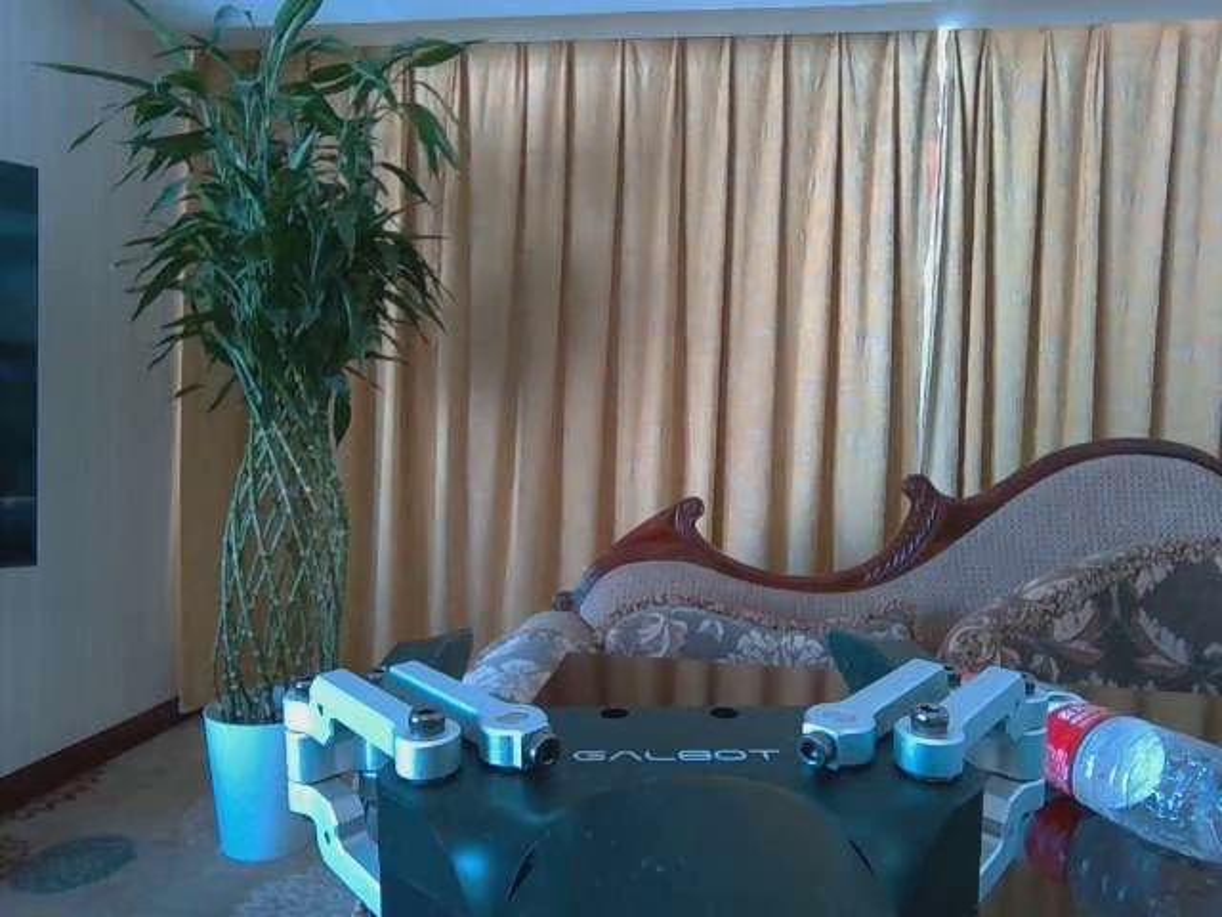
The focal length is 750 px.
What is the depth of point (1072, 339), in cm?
233.5
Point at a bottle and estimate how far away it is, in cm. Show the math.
Position in the image: (1152, 778)
Endpoints: (1121, 826), (1157, 727)
Apparent size = √((1157 − 1121)² + (826 − 727)²) = 105 px
True size ≈ 5.9 cm
Distance = focal length × true size / apparent size = 750 × 5.9 / 105 = 42.1 cm
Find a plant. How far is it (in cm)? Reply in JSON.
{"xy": [291, 258], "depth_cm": 176.0}
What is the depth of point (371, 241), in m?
1.86
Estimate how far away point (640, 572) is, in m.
1.87
